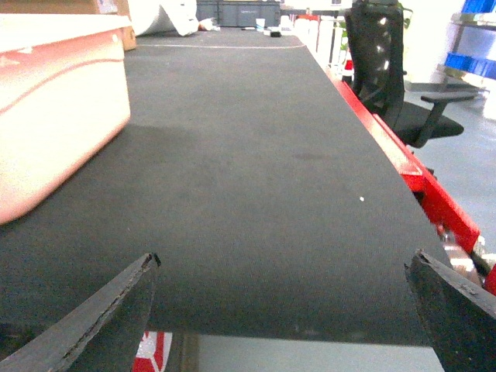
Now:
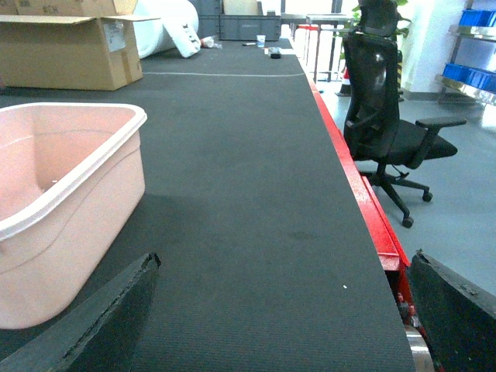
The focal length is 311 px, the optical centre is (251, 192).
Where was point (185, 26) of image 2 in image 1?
[182, 4]
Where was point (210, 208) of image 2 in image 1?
[202, 136]
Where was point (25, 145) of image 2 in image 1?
out of view
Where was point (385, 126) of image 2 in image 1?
[389, 103]
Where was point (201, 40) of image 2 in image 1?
[199, 23]
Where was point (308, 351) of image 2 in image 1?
[321, 257]
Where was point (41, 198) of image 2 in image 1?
out of view
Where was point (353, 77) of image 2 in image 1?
[355, 52]
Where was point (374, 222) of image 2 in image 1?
[391, 148]
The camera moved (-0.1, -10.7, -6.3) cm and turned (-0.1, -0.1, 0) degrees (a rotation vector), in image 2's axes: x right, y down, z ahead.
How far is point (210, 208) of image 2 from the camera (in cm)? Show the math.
In image 1: (202, 136)
Lens distortion: small
Corrected for the turn = (202, 136) rotated by (0.1, 0.1, 0) degrees = (203, 135)
Disparity in y = 135 - 208 = -73 px
Pixels from centre = 135 - 192 = -57 px
Depth = (focal length * move down - pixels from centre * move ahead) / disparity = (311 * (-10.7) - (-57) * (-6.3)) / (-73) = (-3327.7 - 359.1) / (-73) = -3686.8 / (-73) = 50.5 cm
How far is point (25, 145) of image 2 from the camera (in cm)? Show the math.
In image 1: out of view, so can't triangulate
Depth by eye: about 49.1 cm
